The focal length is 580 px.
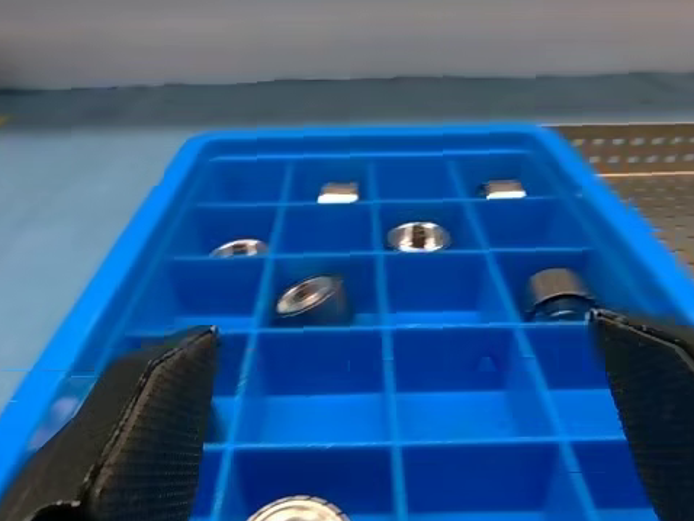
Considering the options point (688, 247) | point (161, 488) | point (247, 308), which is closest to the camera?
point (161, 488)

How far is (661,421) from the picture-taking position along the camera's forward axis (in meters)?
0.081

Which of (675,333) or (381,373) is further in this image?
(381,373)

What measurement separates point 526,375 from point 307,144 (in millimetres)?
206

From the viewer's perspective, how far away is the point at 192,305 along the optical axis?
274 millimetres

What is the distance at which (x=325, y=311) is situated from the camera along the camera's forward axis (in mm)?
241

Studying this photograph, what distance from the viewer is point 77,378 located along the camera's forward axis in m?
0.182

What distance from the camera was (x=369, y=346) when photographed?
0.219 m

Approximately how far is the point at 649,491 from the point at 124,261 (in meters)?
0.203

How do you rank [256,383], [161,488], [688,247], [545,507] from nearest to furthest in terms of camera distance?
[161,488] → [545,507] → [256,383] → [688,247]

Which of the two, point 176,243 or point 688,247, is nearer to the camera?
point 176,243

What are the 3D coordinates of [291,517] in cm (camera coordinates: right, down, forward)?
(-1.6, 7.3, 16.2)

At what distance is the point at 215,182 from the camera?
34.6 centimetres

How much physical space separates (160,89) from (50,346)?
49.3 centimetres

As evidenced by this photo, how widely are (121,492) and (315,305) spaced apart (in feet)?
0.580

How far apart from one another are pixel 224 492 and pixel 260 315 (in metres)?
0.080

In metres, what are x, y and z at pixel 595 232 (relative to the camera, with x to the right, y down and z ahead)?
(0.115, -0.013, 0.261)

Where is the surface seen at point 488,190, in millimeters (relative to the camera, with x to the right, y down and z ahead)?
(80, -39, 321)

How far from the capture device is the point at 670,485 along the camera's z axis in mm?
80

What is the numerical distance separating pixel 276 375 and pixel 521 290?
0.118 meters

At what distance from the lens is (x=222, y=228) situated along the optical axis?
313 millimetres

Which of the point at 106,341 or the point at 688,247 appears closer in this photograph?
the point at 106,341

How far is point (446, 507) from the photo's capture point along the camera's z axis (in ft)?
0.605
